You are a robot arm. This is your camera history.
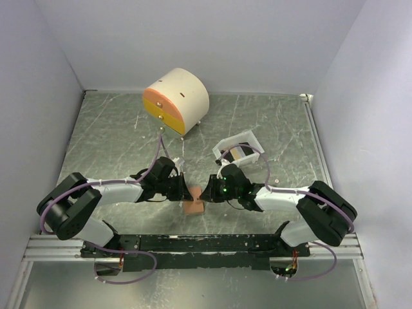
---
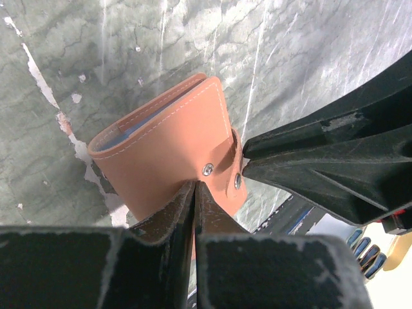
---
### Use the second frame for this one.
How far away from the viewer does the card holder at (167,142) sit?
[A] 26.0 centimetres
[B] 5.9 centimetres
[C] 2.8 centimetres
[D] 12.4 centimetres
D

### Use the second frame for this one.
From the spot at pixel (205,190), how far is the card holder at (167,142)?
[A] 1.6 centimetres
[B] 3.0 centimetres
B

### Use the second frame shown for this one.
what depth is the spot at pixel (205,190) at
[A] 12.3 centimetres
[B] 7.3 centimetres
A

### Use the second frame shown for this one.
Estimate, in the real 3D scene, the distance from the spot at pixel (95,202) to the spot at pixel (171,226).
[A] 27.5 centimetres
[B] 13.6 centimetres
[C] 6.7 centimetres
C

